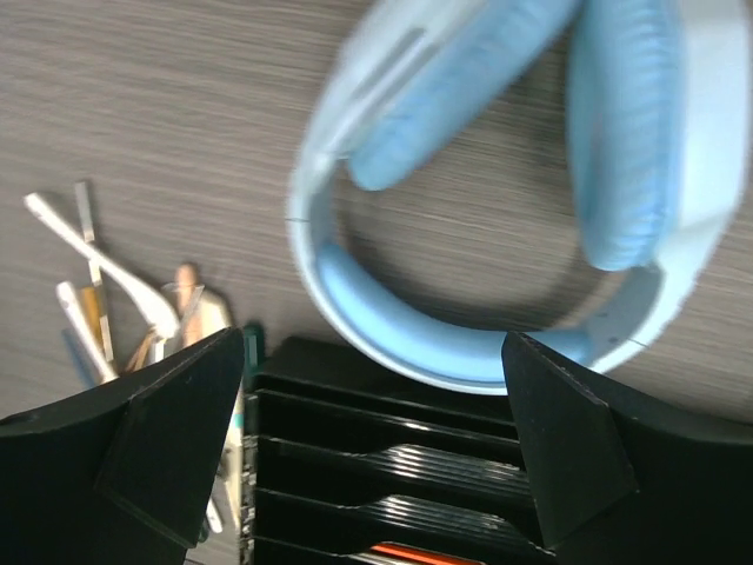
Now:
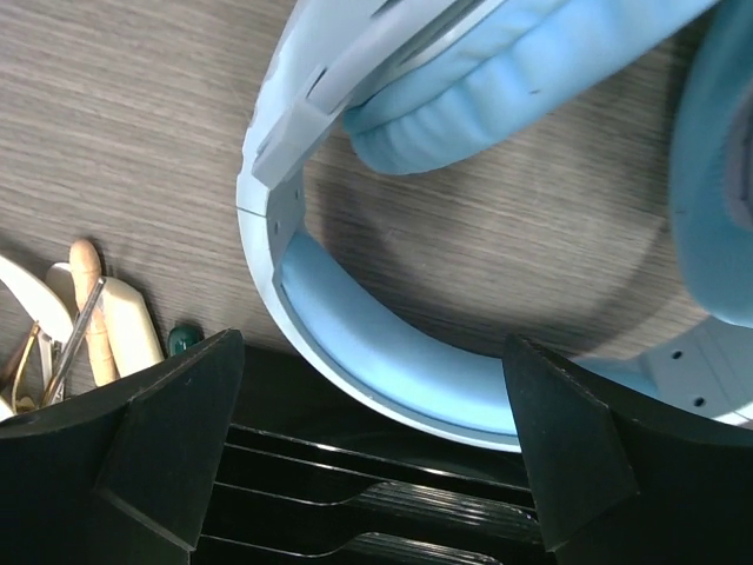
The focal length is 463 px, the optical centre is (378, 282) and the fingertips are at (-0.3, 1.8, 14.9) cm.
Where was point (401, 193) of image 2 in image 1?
[396, 216]
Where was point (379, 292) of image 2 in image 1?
[392, 287]
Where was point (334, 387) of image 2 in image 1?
[369, 359]
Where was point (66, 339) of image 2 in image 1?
[172, 337]
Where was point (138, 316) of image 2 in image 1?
[221, 318]
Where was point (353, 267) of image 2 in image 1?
[371, 269]
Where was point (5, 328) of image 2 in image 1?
[131, 334]
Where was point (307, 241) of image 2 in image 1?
[336, 248]
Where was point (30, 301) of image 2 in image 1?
[149, 310]
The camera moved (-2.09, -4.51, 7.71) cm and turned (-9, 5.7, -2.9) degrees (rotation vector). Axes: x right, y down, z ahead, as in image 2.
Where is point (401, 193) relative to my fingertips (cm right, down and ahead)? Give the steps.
Same point in image 1: (396, 216)
Lens distortion: small
Corrected for the turn = (396, 216) rotated by (9, -5.7, 2.9) degrees = (355, 139)
Parallax in y = 139 − 193 = -54 px
Pixels from centre = 139 − 282 = -143 px
Depth = (focal length × move down − pixels from centre × move ahead) ÷ parallax = (463 × (-4.51) − (-143) × 7.71) ÷ (-54) = (-2088.13 − (-1102.53)) ÷ (-54) = -985.6 ÷ (-54) = 18.3 cm
Right of the camera = (x − centre x) × depth ÷ focal length = (401 − 378) × 18.3 ÷ 463 = 0.9 cm
Down from the camera = (y − centre y) × depth ÷ focal length = (193 − 282) × 18.3 ÷ 463 = -3.5 cm
Offset = (right, down, depth) − fingertips = (0.9, -3.5, 18.3) − (-0.3, 1.8, 14.9) = (1.2, -5.3, 3.4) cm
Between the fingers? no
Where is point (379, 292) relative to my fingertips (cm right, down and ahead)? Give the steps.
Same point in image 1: (392, 287)
Lens distortion: small
Corrected for the turn = (392, 287) rotated by (9, -5.7, 2.9) degrees = (347, 213)
Parallax in y = 213 − 292 = -79 px
Pixels from centre = 213 − 282 = -69 px
Depth = (focal length × move down − pixels from centre × move ahead) ÷ parallax = (463 × (-4.51) − (-69) × 7.71) ÷ (-79) = (-2088.13 − (-531.99)) ÷ (-79) = -1556.14 ÷ (-79) = 19.7 cm
Right of the camera = (x − centre x) × depth ÷ focal length = (379 − 378) × 19.7 ÷ 463 = 0.0 cm
Down from the camera = (y − centre y) × depth ÷ focal length = (292 − 282) × 19.7 ÷ 463 = 0.4 cm
Offset = (right, down, depth) − fingertips = (0.0, 0.4, 19.7) − (-0.3, 1.8, 14.9) = (0.3, -1.4, 4.8) cm
Between the fingers? no
